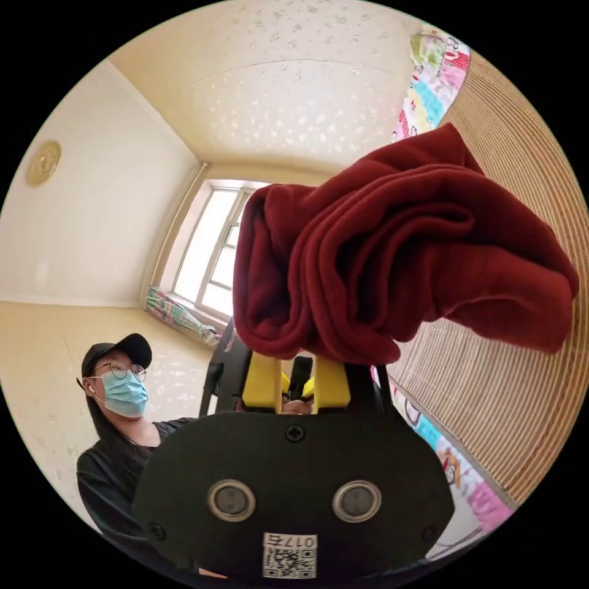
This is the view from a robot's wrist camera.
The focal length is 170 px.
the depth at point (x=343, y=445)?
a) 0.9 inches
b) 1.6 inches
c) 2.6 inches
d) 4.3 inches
b) 1.6 inches
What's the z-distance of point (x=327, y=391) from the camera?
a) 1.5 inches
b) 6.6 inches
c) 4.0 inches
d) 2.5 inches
d) 2.5 inches
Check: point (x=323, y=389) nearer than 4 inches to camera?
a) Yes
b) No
a) Yes
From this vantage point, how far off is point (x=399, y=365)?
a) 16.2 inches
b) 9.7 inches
a) 16.2 inches
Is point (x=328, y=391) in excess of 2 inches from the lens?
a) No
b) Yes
b) Yes
